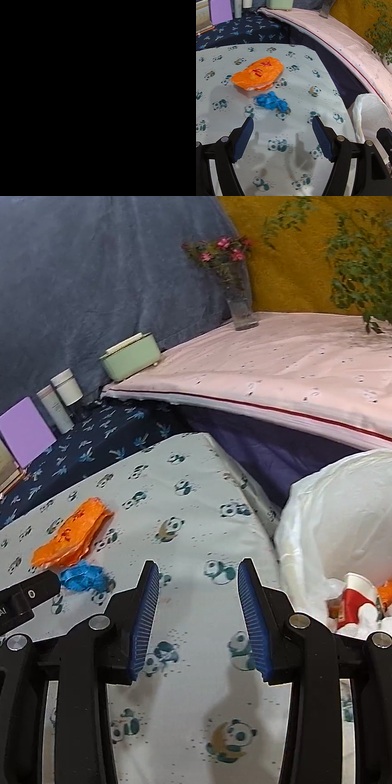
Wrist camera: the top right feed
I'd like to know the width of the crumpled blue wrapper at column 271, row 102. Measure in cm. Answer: 3.6
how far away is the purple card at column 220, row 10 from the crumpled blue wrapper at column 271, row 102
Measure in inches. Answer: 32.3
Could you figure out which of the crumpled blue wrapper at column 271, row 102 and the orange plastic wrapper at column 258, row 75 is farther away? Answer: orange plastic wrapper
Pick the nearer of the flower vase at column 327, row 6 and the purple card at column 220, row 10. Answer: purple card
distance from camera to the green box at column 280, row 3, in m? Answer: 0.606
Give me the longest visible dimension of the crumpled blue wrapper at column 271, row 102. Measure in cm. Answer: 6.8
